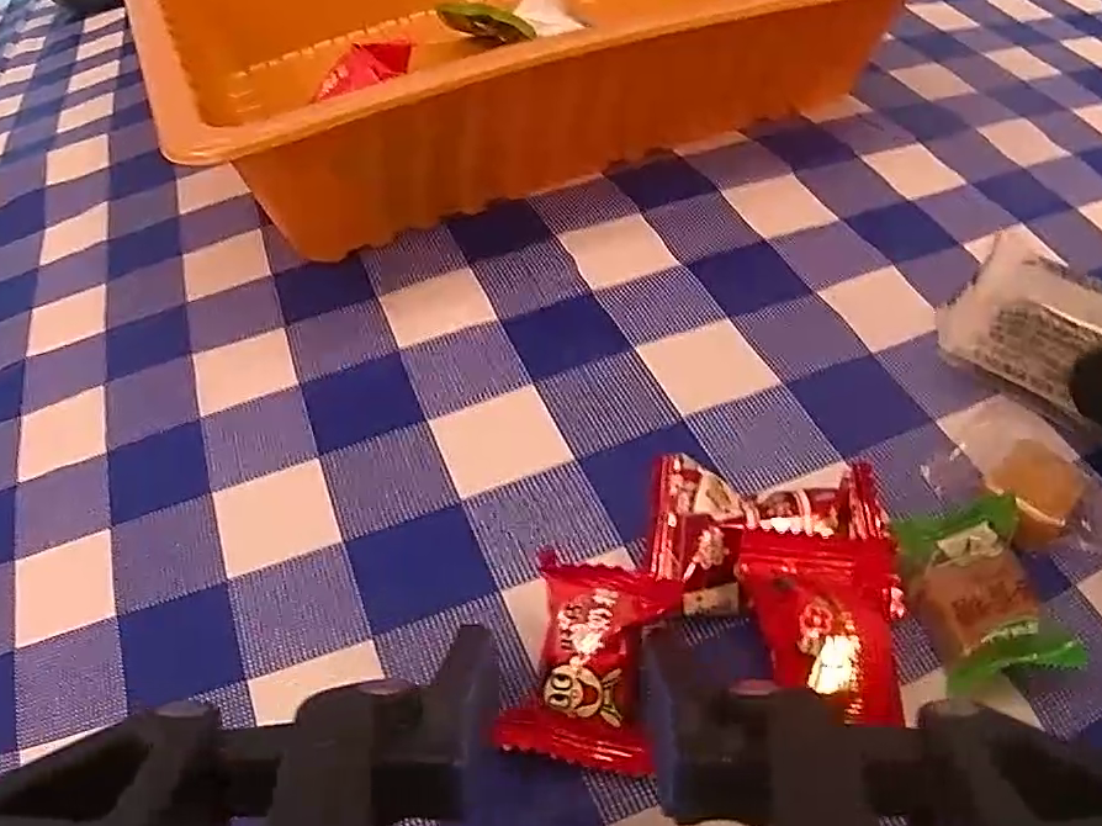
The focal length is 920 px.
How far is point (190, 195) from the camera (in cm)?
31.0
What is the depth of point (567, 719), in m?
0.159
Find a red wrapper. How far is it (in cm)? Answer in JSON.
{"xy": [361, 62], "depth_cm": 30.4}
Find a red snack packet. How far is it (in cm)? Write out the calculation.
Position in the image: (581, 719)
Endpoints: (570, 760), (610, 566)
Span in pixels = sqrt((610 - 570)^2 + (760 - 566)^2) = 198 px
Physical span ≈ 3.7 cm
Depth = focal length * physical span / span in pixels = 920 * 3.7 / 198 = 17.2 cm
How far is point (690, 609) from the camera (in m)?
0.178
